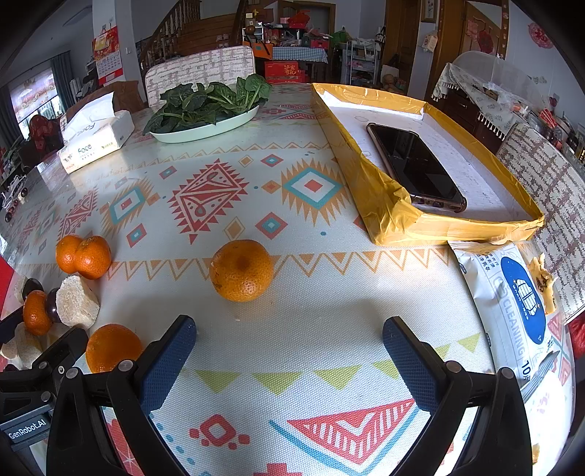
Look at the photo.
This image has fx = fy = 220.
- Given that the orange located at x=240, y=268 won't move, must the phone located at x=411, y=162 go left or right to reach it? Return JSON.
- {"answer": "left"}
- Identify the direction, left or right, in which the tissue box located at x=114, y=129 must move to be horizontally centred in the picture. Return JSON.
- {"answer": "right"}
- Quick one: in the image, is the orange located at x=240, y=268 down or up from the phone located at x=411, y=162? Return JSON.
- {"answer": "down"}
